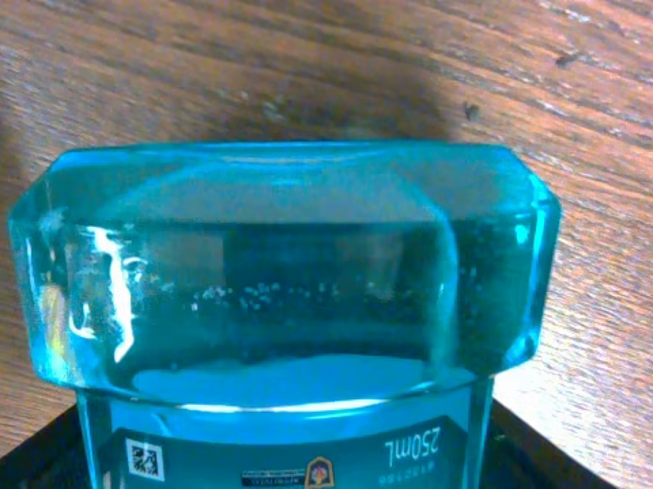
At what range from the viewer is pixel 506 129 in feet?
0.291

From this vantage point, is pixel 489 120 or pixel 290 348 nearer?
pixel 290 348

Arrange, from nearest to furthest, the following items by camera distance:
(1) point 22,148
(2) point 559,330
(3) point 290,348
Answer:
(3) point 290,348, (1) point 22,148, (2) point 559,330

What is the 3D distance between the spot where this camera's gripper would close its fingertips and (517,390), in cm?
5.3

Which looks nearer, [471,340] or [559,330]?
[471,340]

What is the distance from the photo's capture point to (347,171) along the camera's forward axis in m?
0.061

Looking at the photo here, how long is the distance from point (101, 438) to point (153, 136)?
0.176 ft

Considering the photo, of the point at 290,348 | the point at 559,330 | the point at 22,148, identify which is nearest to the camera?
the point at 290,348

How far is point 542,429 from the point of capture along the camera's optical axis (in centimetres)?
10.7

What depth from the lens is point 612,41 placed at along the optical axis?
8.7 centimetres

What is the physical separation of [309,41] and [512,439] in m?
0.075

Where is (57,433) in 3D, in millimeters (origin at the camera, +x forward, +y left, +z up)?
(63, 41, -29)

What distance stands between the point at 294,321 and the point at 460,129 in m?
0.055

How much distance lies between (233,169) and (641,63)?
81 millimetres

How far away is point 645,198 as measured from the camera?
0.095 meters

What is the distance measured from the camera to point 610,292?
0.327ft

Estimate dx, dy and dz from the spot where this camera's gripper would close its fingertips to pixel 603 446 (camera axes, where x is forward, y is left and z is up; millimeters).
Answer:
(15, -74, -13)

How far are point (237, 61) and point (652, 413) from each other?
12.1cm

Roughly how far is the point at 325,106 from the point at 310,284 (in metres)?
0.044

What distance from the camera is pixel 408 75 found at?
85mm

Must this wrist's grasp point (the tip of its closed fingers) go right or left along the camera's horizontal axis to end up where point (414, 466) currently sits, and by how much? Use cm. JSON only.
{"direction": "right", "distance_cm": 2.1}

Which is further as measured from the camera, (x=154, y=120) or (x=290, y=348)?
(x=154, y=120)

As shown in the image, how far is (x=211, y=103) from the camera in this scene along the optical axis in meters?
0.082

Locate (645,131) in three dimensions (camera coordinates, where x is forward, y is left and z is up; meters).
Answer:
(0.092, -0.062, 0.022)

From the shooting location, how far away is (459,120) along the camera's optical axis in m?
0.088

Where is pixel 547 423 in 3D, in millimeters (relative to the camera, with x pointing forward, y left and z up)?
(107, -51, -42)
